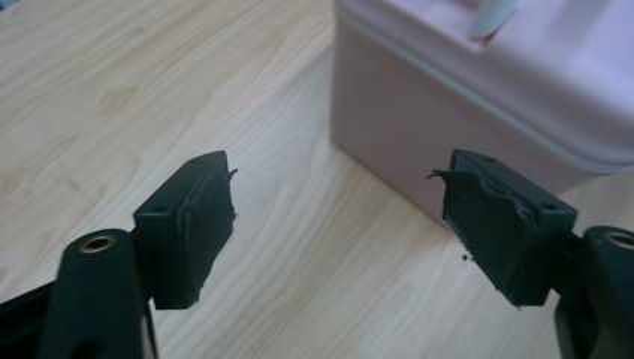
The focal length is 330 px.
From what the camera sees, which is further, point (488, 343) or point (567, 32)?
point (488, 343)

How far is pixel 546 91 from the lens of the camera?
114 millimetres

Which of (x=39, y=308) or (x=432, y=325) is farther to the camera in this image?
(x=432, y=325)

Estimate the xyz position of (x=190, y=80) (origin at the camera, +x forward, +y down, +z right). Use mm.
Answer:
(314, -97, -123)

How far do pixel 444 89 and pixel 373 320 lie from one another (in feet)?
0.53

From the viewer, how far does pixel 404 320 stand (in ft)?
0.74

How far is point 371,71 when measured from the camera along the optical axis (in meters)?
0.17

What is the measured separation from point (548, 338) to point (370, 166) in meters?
0.17

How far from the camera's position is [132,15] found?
350 millimetres

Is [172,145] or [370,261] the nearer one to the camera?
[370,261]

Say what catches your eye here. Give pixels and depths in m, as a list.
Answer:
- box [477, 96]: 0.136 m

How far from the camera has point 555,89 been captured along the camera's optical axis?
11.2 cm

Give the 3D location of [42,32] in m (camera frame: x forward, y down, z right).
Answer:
(0.337, -0.154, -0.287)

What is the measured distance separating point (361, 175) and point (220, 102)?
0.483 feet

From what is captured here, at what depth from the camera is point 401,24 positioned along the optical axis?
136 millimetres

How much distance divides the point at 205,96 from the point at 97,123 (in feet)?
0.32

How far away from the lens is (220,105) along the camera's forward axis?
300 millimetres

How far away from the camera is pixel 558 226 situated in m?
0.07
